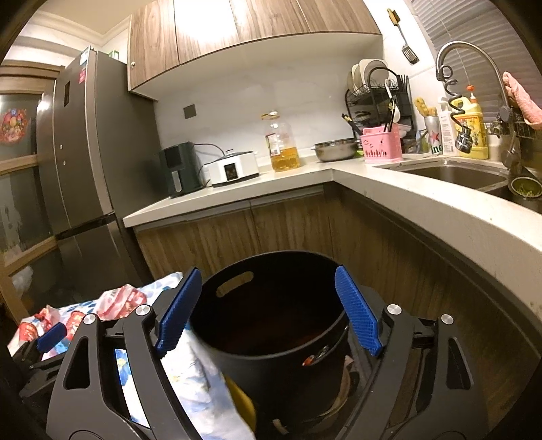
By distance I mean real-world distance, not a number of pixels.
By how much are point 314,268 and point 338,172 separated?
41.0cm

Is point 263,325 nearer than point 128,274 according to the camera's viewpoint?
Yes

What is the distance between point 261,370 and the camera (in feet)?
0.526

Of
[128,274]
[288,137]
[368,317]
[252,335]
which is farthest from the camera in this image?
[288,137]

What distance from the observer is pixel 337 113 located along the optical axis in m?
1.182

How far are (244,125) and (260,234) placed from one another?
776 mm

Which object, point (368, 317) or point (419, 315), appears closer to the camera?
point (368, 317)

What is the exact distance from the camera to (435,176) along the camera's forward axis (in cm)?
55.1

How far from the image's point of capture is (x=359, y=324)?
0.077 metres

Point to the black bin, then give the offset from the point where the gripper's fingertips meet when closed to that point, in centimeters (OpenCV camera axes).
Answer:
(271, 322), offset (0.5, 18.2, 25.4)

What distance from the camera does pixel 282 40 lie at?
803mm

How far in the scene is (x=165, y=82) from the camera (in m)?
0.943

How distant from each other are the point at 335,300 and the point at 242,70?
55.45 inches

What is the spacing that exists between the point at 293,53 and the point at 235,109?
0.534m

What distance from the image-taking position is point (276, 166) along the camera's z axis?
109.8 centimetres

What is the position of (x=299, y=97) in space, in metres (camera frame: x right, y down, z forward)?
(0.200, -0.760, 1.169)

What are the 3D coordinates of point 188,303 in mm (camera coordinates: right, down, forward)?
(-40, 44, 91)

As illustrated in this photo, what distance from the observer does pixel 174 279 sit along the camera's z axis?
502 mm
